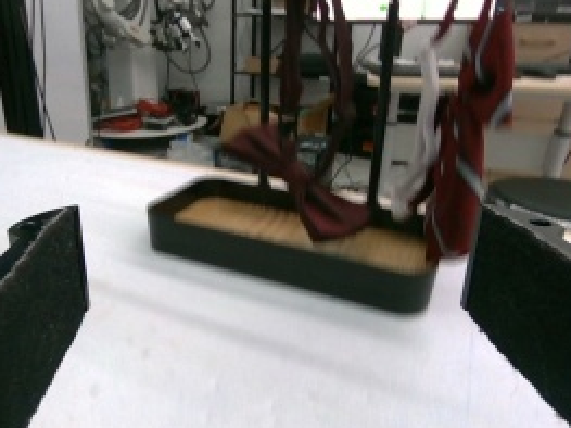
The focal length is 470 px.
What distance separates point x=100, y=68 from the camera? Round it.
290 cm
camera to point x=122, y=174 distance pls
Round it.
49 cm
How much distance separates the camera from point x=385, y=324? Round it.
27 cm
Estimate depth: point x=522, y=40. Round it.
224 cm
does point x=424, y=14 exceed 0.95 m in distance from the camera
yes
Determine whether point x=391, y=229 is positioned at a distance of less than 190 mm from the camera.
no
